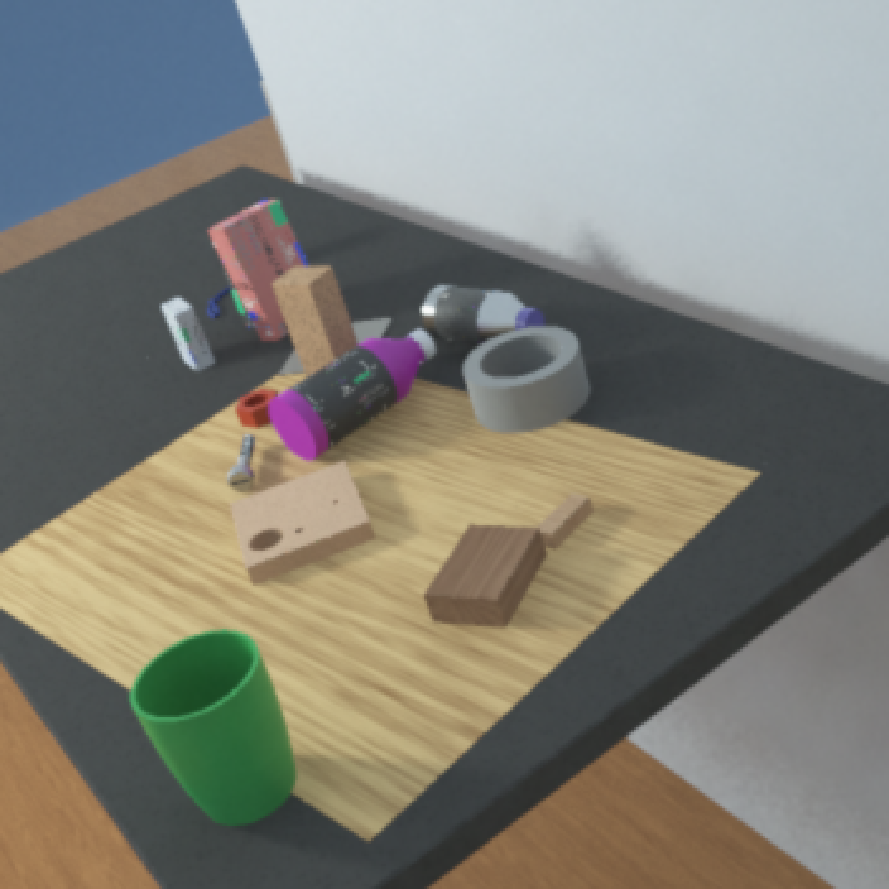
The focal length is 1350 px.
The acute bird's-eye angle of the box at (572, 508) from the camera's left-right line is 49 degrees.
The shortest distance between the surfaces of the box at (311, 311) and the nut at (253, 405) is 3.2 cm.
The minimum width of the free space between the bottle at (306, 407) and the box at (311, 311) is 1.4 cm.
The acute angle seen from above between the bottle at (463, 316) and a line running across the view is 39 degrees.
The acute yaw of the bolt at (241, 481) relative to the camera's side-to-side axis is 89 degrees.
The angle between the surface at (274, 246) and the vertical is 11 degrees.
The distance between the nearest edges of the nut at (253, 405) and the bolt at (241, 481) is 3.9 cm.
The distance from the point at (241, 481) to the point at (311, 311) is 17.9 cm.
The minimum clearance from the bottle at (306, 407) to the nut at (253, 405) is 5.6 cm.
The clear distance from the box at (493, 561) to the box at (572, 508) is 0.8 cm.
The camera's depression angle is 30 degrees.
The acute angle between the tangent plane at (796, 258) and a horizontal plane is 90 degrees.
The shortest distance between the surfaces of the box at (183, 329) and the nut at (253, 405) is 14.7 cm.
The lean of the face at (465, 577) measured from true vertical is 90 degrees.
